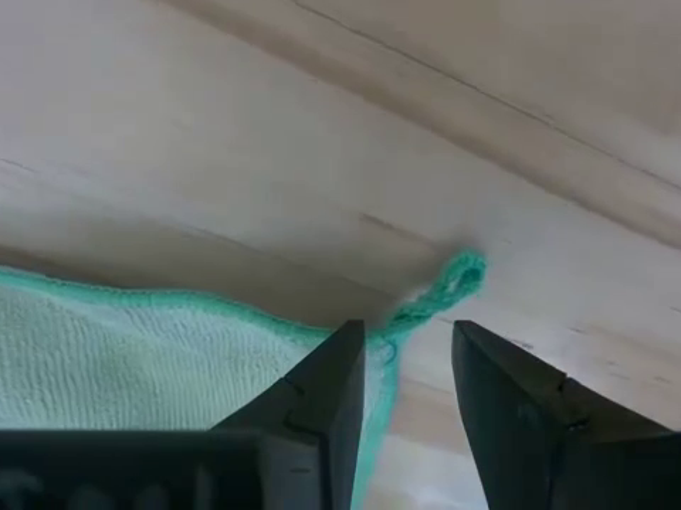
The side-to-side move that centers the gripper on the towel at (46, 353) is 104 mm left.
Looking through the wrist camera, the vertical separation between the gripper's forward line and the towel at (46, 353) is 17 mm down.
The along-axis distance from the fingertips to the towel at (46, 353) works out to 20 mm.
